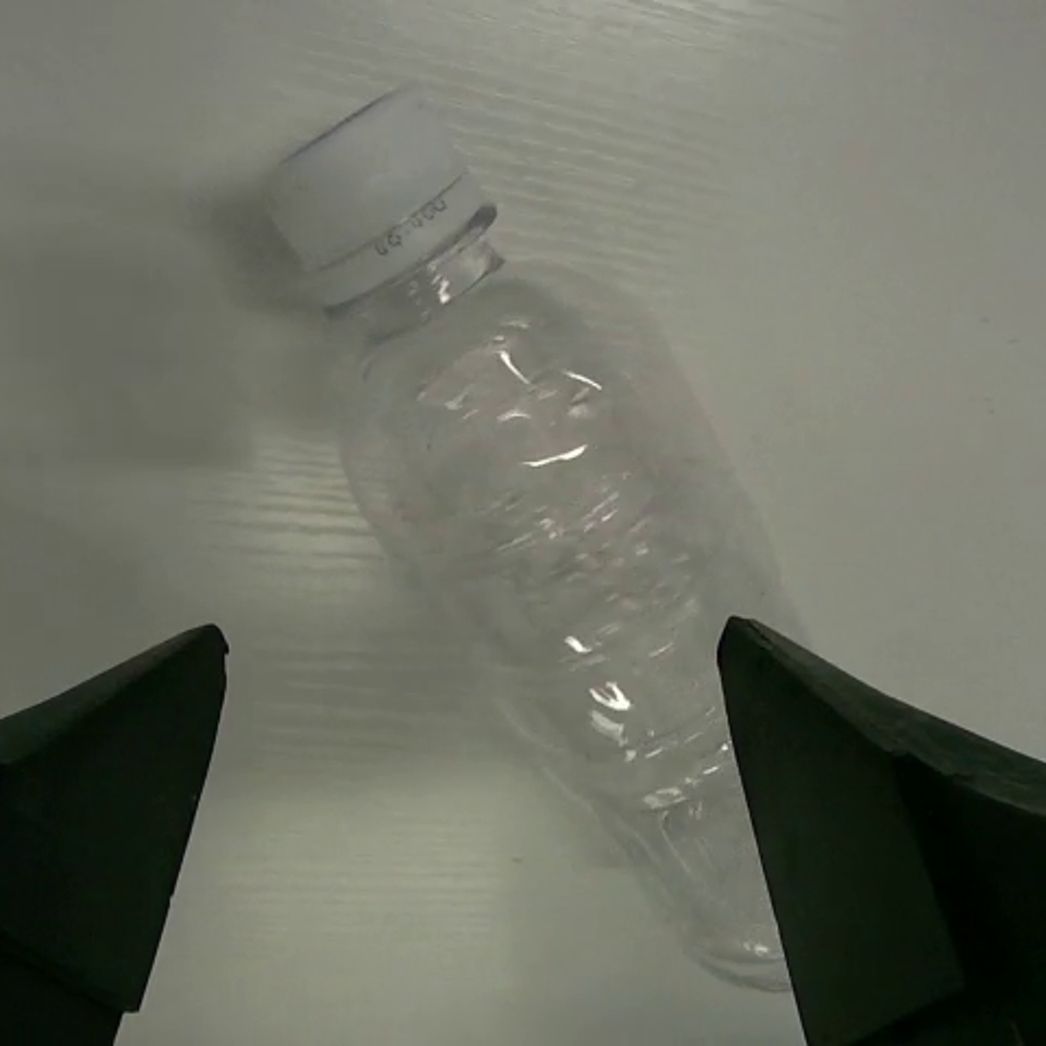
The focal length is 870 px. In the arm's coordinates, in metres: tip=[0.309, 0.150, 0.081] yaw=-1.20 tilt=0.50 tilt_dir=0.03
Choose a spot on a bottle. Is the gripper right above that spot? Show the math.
Bottle: pixel (532, 458)
Spot straight below the gripper: (436, 525)
Gap right in the image: about 0.022 m
Gap up in the image: about 0.015 m
Image right, in the arm's axes = (cos(yaw), sin(yaw)) = (cos(-1.20), sin(-1.20)) = (0.362, -0.932)
Image up, in the arm's axes = (-sin(yaw), cos(yaw)) = (0.932, 0.362)
Move = gap right * image right + gap up * image up = 0.022 * (0.362, -0.932) + 0.015 * (0.932, 0.362) = (0.022, -0.015) m
New position = tip + move = (0.309, 0.150) + (0.022, -0.015) = (0.331, 0.135) m
Distance to move = sqrt(0.022^2 + (-0.015)^2) = 0.027 m
Lined up (within 0.02 m)? 0.027 >= 0.02, so no
